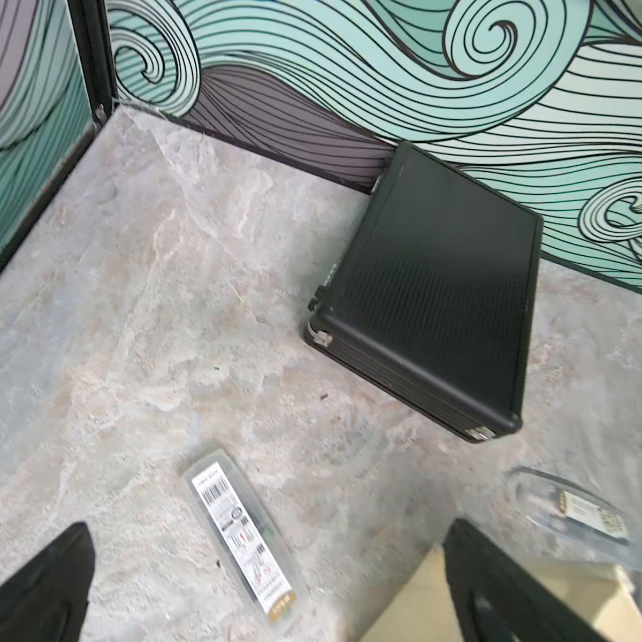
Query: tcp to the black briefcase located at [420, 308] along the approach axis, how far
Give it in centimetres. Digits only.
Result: 26.3
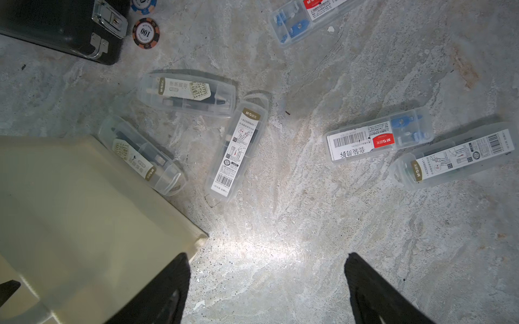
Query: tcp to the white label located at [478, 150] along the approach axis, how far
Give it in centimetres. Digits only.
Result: 14.1
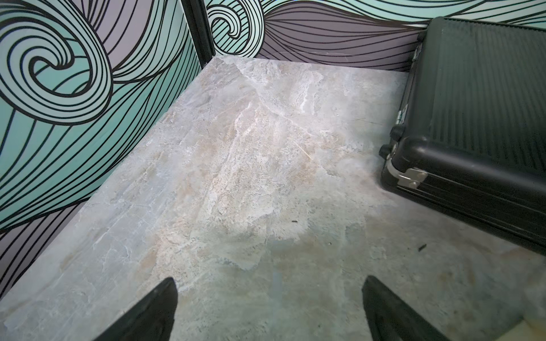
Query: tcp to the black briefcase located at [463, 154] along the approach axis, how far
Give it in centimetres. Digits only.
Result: 7.2
